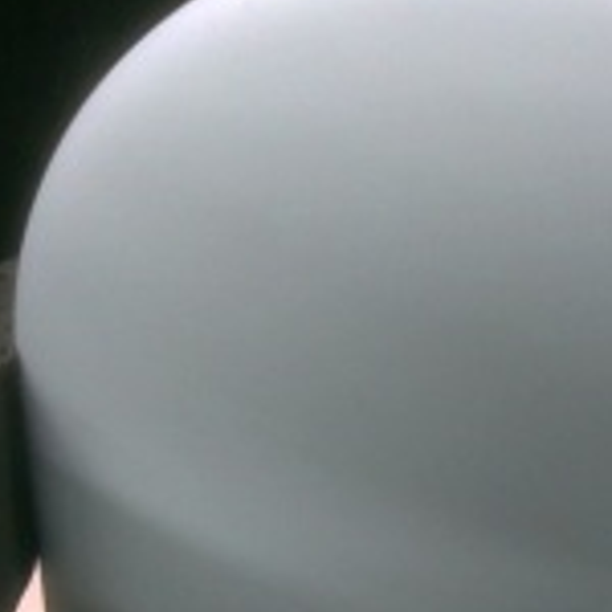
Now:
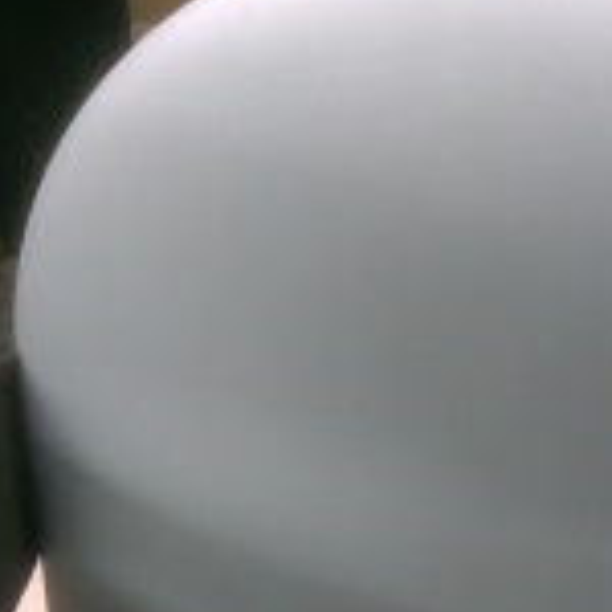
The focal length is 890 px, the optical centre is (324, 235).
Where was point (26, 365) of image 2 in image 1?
on the gripper
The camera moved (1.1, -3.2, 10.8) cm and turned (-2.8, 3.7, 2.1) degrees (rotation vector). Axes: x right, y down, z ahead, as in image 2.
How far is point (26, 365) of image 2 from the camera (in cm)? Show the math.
In image 1: it moves with the camera, so can't triangulate
Depth by eye ~ 7.8 cm
